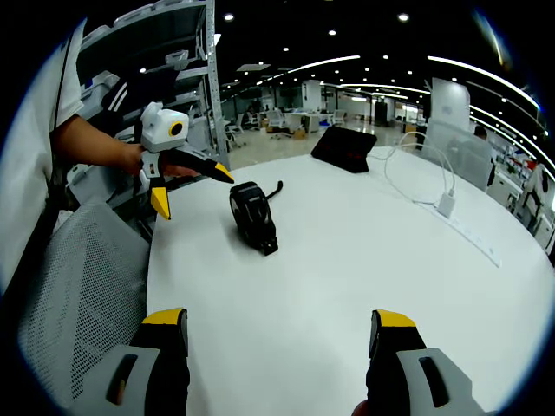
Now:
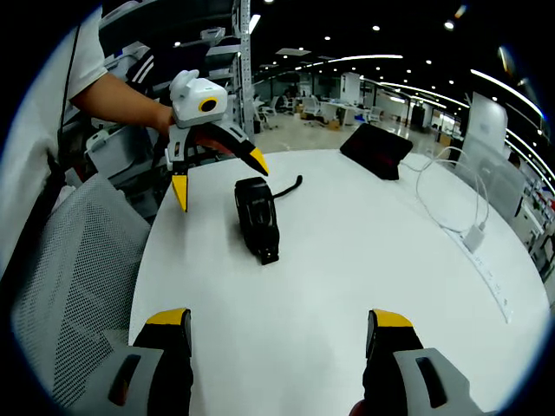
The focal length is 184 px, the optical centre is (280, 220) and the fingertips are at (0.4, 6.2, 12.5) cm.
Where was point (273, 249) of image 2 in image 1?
[272, 241]
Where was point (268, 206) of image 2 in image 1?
[263, 203]
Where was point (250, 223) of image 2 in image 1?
[249, 220]
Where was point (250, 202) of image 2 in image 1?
[247, 200]
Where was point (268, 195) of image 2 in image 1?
[261, 194]
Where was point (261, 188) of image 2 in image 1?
[254, 189]
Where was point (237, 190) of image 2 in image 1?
[232, 195]
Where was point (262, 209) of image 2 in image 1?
[259, 205]
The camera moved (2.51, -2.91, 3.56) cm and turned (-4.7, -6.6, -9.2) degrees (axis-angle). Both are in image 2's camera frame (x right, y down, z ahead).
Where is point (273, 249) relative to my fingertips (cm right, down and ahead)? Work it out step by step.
Same point in image 1: (272, 241)
Lens distortion: small
With the camera's turn undone = (272, 241) rotated by (4.7, 6.6, 9.2) degrees = (291, 226)
Shift in y = 226 - 249 = -23 px
Pixels from centre = 226 - 220 = 6 px
Depth = (focal length * move down - pixels from centre * move ahead) / shift = (184 * (-2.91) - 6 * 3.56) / (-23) = (-535.44 - 21.36) / (-23) = -556.8 / (-23) = 24.2 cm
Right of the camera = (x - centre x) * depth / focal length = (273 - 280) * 24.2 / 184 = -0.9 cm
Down from the camera = (y - centre y) * depth / focal length = (249 - 220) * 24.2 / 184 = 3.8 cm
Offset = (right, down, depth) - fingertips = (-0.9, 3.8, 24.2) - (0.4, 6.2, 12.5) = (-1.3, -2.4, 11.7) cm
Between the fingers? no
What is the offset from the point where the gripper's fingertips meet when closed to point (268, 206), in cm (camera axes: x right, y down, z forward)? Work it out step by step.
Same point in image 1: (263, 203)
Lens distortion: small
With the camera's turn undone = (263, 203) rotated by (4.7, 6.6, 9.2) degrees = (288, 187)
Shift in x = 288 - 268 = 20 px
Pixels from centre = 288 - 280 = 8 px
Depth = (focal length * move right - pixels from centre * move ahead) / shift = (184 * 2.51 - 8 * 3.56) / 20 = (461.84 - 28.48) / 20 = 433.36 / 20 = 21.7 cm
Right of the camera = (x - centre x) * depth / focal length = (268 - 280) * 21.7 / 184 = -1.4 cm
Down from the camera = (y - centre y) * depth / focal length = (206 - 220) * 21.7 / 184 = -1.7 cm
Offset = (right, down, depth) - fingertips = (-1.4, -1.7, 21.7) - (0.4, 6.2, 12.5) = (-1.8, -7.9, 9.2) cm
Between the fingers? no
